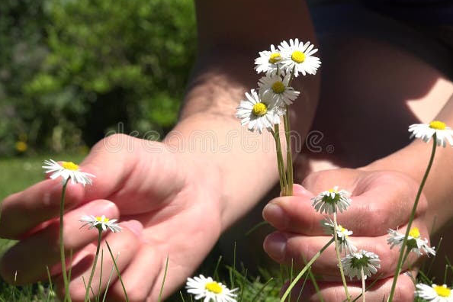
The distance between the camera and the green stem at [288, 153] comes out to 55.0 centimeters.
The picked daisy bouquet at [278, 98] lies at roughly 52.3 centimeters from the camera.
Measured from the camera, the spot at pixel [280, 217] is 54.8 centimeters away.
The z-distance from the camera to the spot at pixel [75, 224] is 57.4 centimeters.
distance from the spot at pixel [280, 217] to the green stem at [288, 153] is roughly 3.4 centimeters
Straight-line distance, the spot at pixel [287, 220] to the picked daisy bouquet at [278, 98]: 6.8 centimeters.
